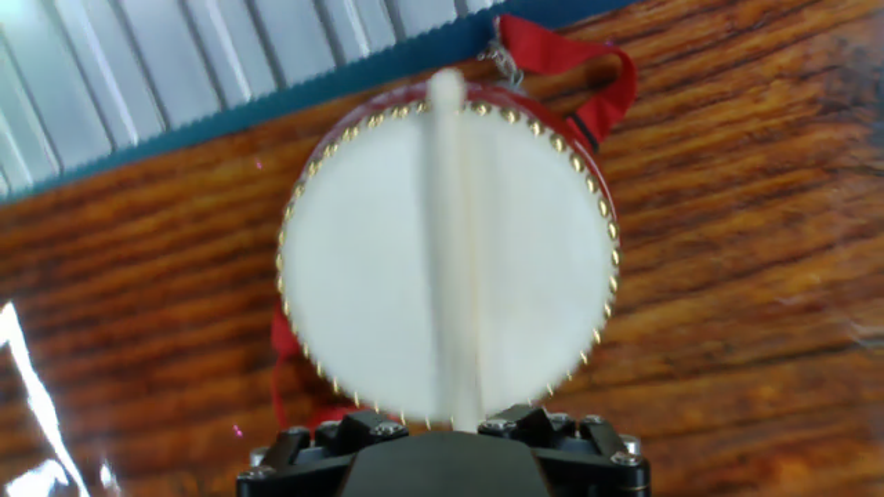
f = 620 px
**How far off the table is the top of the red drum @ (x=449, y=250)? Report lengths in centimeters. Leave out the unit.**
11.7

